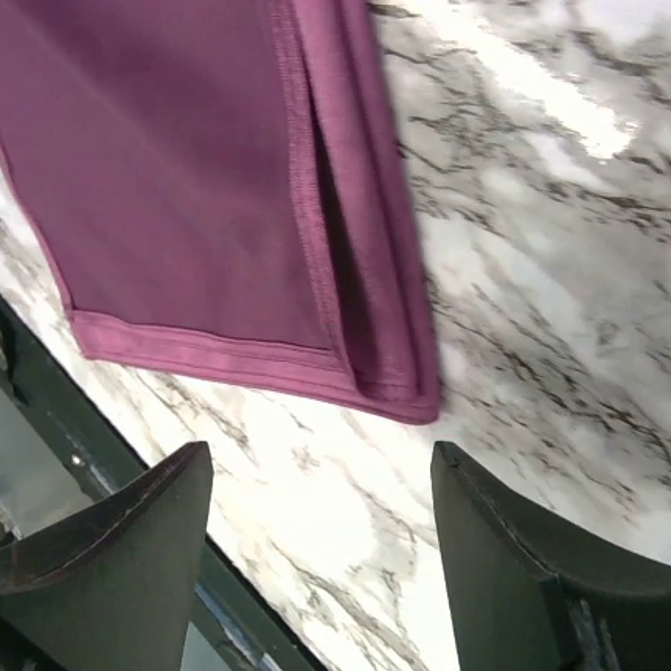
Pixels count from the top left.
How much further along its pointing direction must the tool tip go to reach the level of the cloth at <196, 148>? 4.1 inches in the pointing direction.
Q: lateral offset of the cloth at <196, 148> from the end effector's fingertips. From here, 1.6 inches left.
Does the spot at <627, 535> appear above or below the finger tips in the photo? In the photo, the spot at <627, 535> is below the finger tips.
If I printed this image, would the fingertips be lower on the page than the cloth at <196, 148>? Yes.
